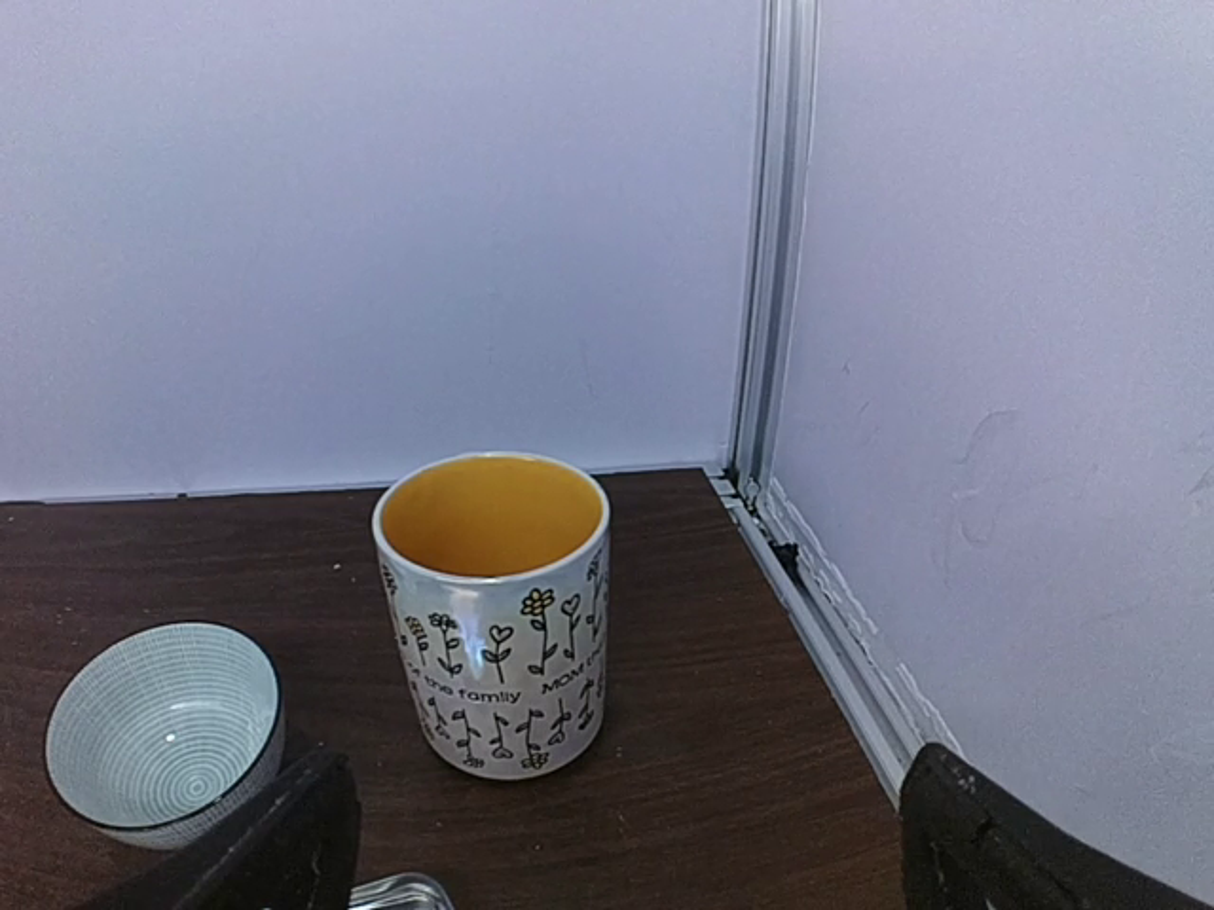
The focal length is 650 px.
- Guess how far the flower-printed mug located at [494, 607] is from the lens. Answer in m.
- Approx. 0.201 m
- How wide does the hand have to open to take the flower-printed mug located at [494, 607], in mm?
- Approx. 80 mm
